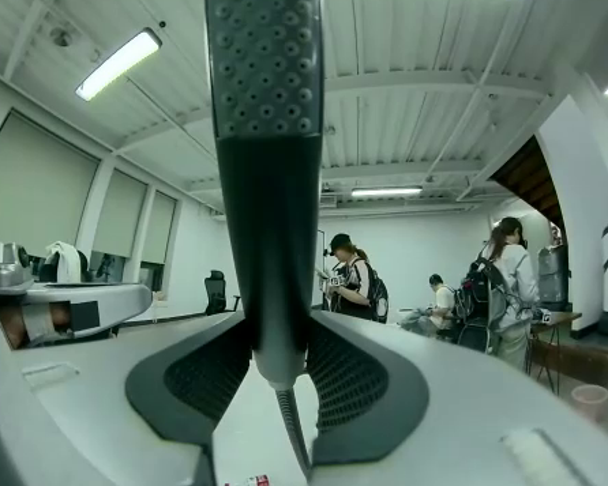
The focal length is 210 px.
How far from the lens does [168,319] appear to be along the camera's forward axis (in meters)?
3.400

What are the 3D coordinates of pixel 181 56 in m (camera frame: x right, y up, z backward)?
(-1.009, 1.555, -1.123)

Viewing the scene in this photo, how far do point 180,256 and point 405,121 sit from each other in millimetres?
4399

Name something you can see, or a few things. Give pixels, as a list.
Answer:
- hose (292, 425)

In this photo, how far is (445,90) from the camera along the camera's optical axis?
133.3 cm

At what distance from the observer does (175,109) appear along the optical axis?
1.732m

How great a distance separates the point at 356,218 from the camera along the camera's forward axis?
430.2cm

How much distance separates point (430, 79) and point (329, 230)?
3331 mm

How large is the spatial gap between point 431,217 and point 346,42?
3.815 meters

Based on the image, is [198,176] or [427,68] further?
[198,176]

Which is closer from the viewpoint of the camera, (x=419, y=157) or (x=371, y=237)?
(x=419, y=157)

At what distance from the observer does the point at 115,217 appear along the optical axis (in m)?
2.468

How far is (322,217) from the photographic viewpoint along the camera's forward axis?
14.643ft

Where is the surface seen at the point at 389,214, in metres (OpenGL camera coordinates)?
(1.780, 0.564, -4.142)

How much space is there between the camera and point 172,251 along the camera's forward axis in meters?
3.557

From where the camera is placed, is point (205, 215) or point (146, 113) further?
point (205, 215)

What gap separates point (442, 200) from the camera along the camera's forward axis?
378.6 centimetres

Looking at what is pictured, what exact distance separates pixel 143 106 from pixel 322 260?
2.762 metres
